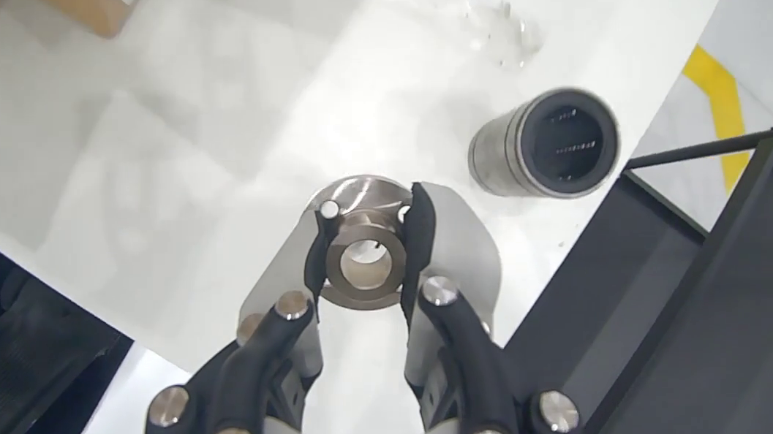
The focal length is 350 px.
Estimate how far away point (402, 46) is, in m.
0.218
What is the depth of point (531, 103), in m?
0.156
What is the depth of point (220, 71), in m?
0.218
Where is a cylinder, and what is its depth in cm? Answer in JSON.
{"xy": [553, 145], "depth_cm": 18.3}
